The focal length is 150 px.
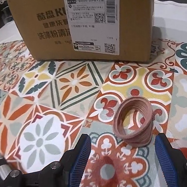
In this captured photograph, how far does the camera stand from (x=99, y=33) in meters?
0.187

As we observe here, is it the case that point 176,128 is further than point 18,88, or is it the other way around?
point 18,88

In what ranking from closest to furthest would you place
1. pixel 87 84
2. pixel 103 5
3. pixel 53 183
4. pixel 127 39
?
pixel 53 183 < pixel 103 5 < pixel 127 39 < pixel 87 84

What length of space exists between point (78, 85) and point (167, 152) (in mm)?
151

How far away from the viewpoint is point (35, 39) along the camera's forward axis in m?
0.235

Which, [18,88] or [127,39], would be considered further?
[18,88]

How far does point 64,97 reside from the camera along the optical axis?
201mm

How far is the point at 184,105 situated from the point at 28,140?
0.196m

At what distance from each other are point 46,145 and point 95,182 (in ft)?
0.238

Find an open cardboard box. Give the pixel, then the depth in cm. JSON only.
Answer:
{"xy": [84, 17], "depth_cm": 17.3}

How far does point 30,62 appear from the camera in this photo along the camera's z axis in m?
0.300

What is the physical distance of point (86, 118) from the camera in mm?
168

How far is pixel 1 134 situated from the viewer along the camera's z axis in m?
0.190

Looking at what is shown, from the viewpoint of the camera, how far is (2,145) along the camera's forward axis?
6.96 inches

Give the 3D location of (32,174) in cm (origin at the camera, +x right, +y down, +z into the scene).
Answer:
(-4.1, 4.9, 7.6)

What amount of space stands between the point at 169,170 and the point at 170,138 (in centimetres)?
6.1

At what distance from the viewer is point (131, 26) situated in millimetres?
162

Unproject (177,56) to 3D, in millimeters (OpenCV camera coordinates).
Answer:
(129, -59, 197)
